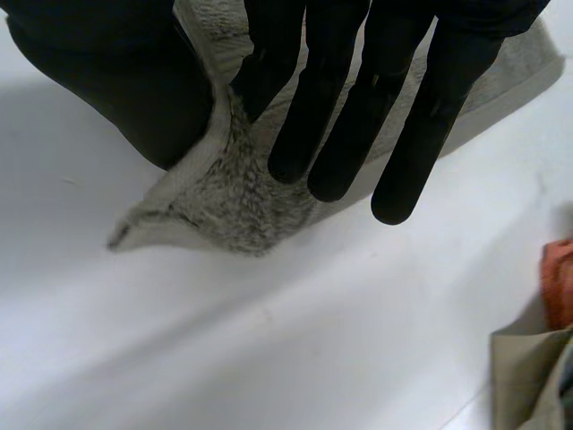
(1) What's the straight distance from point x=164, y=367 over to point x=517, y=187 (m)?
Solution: Around 0.287 metres.
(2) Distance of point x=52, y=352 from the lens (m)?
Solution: Looks like 0.174 metres.
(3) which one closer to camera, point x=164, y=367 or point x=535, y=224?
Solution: Point x=164, y=367 is nearer.
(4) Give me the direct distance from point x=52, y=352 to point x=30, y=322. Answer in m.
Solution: ~0.018 metres
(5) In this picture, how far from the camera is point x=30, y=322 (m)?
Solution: It's roughly 0.171 metres from the lens.
